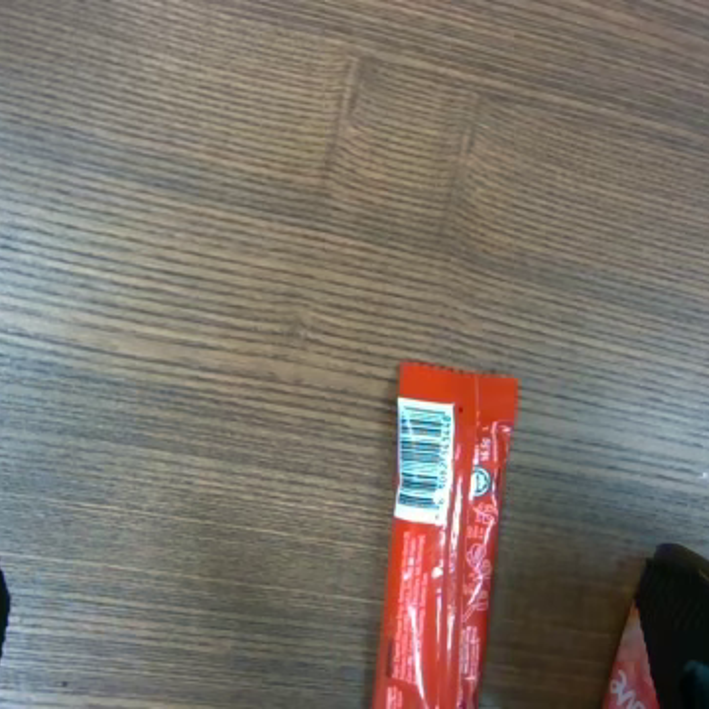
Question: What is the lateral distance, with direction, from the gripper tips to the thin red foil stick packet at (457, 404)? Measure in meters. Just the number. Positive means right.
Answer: 0.037

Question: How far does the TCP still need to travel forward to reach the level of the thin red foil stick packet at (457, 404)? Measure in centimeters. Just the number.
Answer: 8.3

